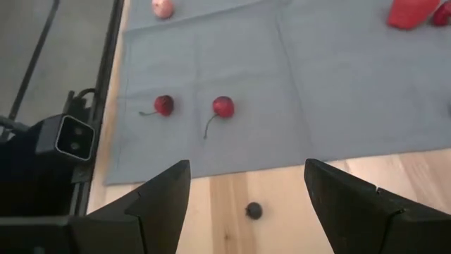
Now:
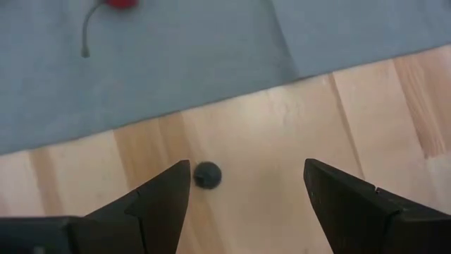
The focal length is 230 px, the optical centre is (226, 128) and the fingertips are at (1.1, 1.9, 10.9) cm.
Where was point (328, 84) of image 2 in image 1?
[343, 166]
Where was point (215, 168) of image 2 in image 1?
[259, 206]
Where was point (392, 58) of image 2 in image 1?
[397, 154]
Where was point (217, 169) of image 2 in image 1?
[260, 207]
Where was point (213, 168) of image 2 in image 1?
[257, 206]
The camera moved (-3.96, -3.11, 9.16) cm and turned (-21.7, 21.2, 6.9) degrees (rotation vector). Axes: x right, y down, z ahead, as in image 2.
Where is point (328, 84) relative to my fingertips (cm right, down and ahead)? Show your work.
In image 1: (343, 166)
Lens distortion: small
With the camera's turn undone = (343, 166) rotated by (21.7, -21.2, -6.9) degrees = (248, 69)
Disparity in x = 248 - 328 = -80 px
Pixels from centre = 248 - 226 = 22 px
Depth = (focal length · move right - pixels from centre · move ahead) / disparity = (230 · (-3.96) - 22 · 9.16) / (-80) = (-910.8 - 201.52) / (-80) = -1112.32 / (-80) = 13.9 cm
Right of the camera = (x - centre x) · depth / focal length = (328 - 226) · 13.9 / 230 = 6.2 cm
Down from the camera = (y - centre y) · depth / focal length = (84 - 128) · 13.9 / 230 = -2.7 cm
From the fingertips = (right, down, depth) - fingertips = (6.2, -2.7, 13.9) - (1.1, 1.9, 10.9) = (5.1, -4.6, 3.0) cm
Between the fingers? no
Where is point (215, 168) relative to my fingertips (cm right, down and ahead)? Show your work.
In image 1: (259, 206)
Lens distortion: small
With the camera's turn undone = (259, 206) rotated by (21.7, -21.2, -6.9) degrees = (176, 117)
Disparity in y = 117 - 168 = -51 px
Pixels from centre = 117 - 128 = -11 px
Depth = (focal length · move down - pixels from centre · move ahead) / disparity = (230 · (-3.11) - (-11) · 9.16) / (-51) = (-715.3 - (-100.76)) / (-51) = -614.54 / (-51) = 12.0 cm
Right of the camera = (x - centre x) · depth / focal length = (215 - 226) · 12.0 / 230 = -0.6 cm
Down from the camera = (y - centre y) · depth / focal length = (168 - 128) · 12.0 / 230 = 2.1 cm
From the fingertips = (right, down, depth) - fingertips = (-0.6, 2.1, 12.0) - (1.1, 1.9, 10.9) = (-1.7, 0.2, 1.1) cm
Between the fingers? maybe
